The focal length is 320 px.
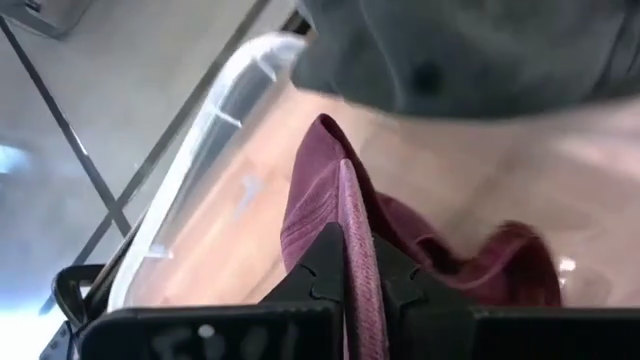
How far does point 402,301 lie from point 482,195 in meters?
0.231

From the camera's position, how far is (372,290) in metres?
0.075

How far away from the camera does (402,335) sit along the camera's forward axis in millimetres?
62

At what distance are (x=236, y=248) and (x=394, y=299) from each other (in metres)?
0.295

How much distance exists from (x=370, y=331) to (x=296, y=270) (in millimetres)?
21

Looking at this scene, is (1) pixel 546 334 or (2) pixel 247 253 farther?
(2) pixel 247 253

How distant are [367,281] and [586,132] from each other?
0.261 metres

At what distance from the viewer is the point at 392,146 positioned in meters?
0.304

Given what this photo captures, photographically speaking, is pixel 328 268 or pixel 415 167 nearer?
pixel 328 268

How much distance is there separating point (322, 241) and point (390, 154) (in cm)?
22.6

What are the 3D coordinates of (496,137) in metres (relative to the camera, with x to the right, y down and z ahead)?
(0.145, -0.038, 0.269)

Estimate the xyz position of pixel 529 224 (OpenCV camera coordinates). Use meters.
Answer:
(0.157, 0.031, 0.244)

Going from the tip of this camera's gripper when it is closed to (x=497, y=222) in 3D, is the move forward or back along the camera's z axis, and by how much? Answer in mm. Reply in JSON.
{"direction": "forward", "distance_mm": 143}

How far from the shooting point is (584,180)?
23.7 centimetres

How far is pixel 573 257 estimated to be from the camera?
22.8 cm

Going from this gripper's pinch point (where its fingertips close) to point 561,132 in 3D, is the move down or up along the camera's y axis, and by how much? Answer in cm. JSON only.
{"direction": "up", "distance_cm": 5.9}

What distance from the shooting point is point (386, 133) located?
1.016 ft

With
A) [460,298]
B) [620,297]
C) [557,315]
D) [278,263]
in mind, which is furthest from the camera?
[278,263]

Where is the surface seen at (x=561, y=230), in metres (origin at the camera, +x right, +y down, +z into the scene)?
(0.175, 0.034, 0.235)

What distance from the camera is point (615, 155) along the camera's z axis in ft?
0.764

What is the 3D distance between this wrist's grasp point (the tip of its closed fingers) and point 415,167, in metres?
0.198

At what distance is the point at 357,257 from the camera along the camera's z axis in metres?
0.083

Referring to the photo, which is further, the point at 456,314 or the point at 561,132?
the point at 561,132

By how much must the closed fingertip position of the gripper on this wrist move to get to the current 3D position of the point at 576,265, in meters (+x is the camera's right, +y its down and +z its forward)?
(0.169, 0.039, 0.117)

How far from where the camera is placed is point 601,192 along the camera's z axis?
23.1 cm

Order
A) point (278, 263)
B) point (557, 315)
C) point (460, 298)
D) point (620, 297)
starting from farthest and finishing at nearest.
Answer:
point (278, 263), point (620, 297), point (460, 298), point (557, 315)

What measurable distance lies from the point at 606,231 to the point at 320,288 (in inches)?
10.07
